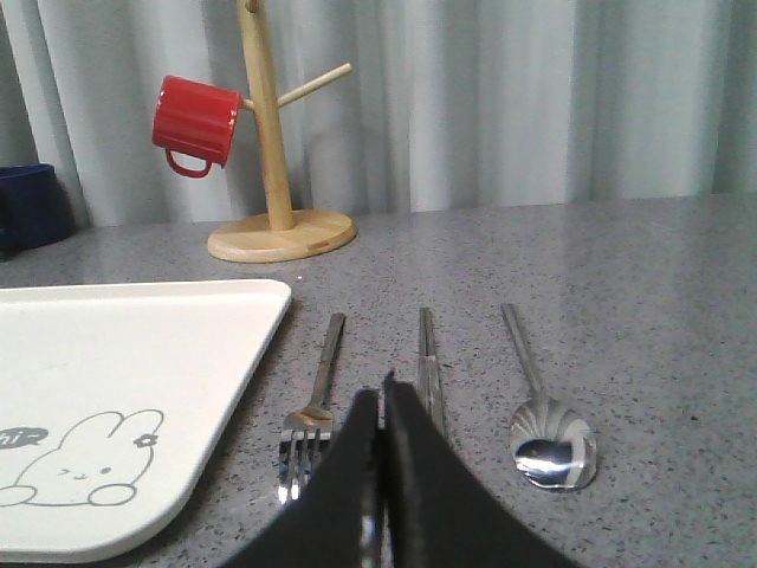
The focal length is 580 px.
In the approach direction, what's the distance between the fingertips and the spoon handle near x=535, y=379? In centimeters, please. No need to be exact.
About 18 cm

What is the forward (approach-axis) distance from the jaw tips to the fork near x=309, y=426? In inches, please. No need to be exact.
About 5 in

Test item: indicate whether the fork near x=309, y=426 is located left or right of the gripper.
Left

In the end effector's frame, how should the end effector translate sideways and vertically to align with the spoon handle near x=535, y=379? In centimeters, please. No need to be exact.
Right 8 cm; down 10 cm

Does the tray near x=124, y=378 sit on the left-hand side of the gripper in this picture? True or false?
True

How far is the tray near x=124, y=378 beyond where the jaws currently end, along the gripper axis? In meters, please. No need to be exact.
About 0.21 m

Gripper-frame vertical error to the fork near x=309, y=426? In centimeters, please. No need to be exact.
Down 9 cm

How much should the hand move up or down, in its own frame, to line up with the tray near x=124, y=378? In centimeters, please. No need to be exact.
Down 11 cm

